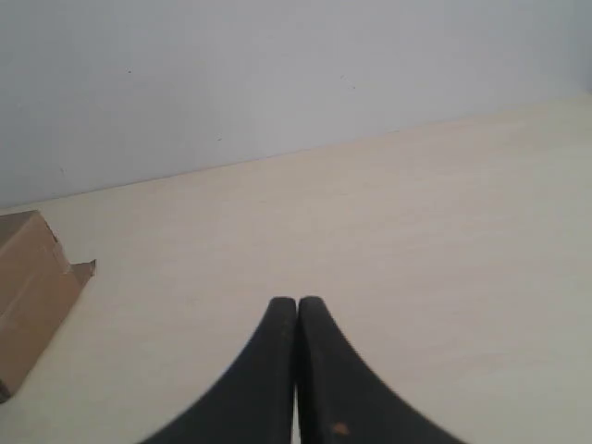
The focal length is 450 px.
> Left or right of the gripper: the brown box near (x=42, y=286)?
left
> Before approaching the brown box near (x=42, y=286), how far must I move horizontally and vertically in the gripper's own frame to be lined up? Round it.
left: 0.23 m / down: 0.14 m
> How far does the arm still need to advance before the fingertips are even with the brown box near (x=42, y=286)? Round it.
0.27 m
